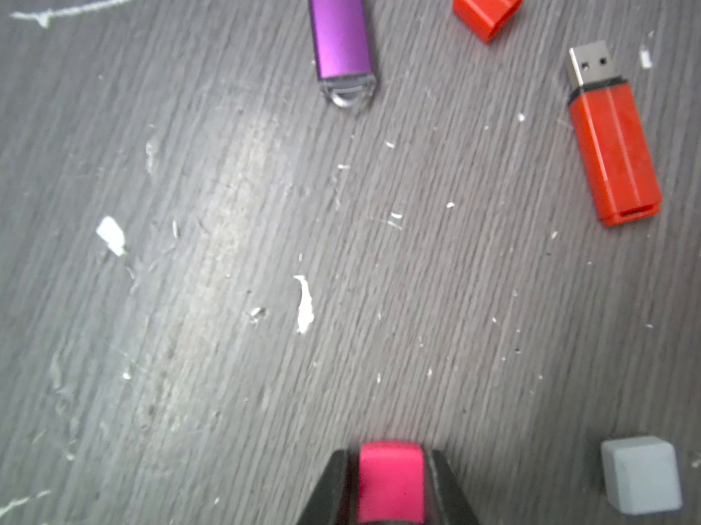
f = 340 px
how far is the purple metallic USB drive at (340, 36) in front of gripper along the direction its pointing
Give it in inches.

2.3in.

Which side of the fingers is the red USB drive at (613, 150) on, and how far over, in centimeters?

Right 6.5cm.

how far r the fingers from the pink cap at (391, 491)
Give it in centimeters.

0.8cm.

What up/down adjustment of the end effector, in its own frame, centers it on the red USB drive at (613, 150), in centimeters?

Up 7.3cm.

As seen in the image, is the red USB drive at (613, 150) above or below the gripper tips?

Above.

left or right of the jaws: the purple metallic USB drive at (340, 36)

Left.

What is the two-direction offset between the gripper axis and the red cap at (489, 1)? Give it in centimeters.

Right 2.8cm / up 11.1cm.

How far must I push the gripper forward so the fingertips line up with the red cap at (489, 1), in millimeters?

66mm.

